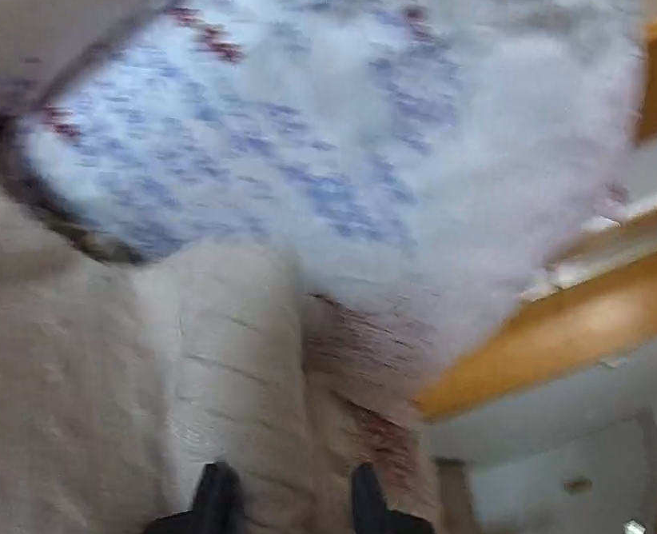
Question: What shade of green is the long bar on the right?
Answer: Orange

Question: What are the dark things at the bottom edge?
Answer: Gripper fingers

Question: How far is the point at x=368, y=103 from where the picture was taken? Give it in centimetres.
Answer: Around 20.0 cm.

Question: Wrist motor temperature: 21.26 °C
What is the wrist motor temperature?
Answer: The wrist motor temperature is 21.26 °C.

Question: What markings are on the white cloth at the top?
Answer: It has scattered blue and red markings, blurred by motion.

